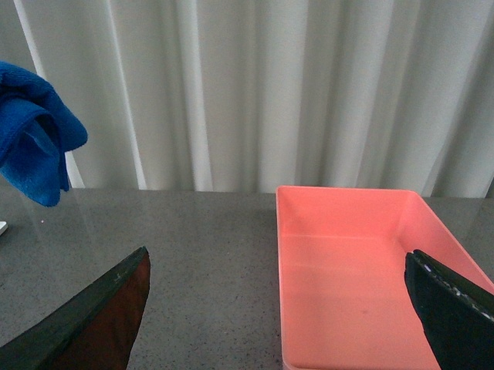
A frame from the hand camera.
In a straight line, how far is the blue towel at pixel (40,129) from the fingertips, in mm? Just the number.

262

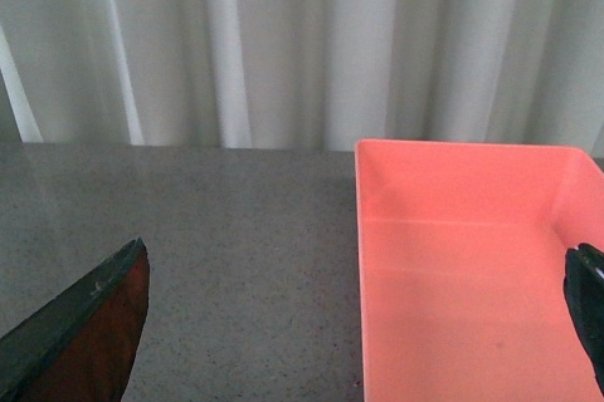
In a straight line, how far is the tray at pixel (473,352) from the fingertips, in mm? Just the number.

387

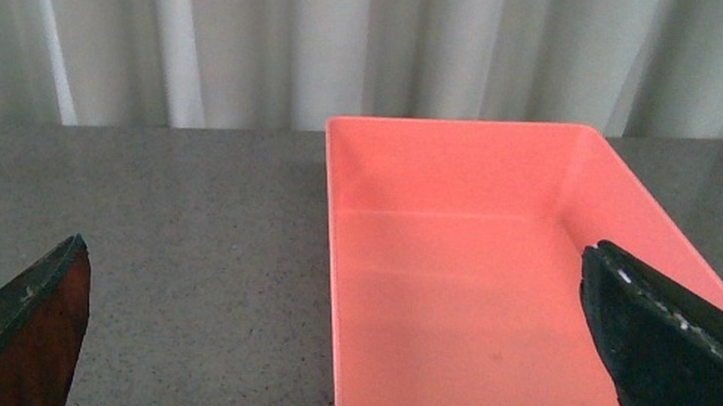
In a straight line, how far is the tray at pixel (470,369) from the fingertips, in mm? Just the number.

387

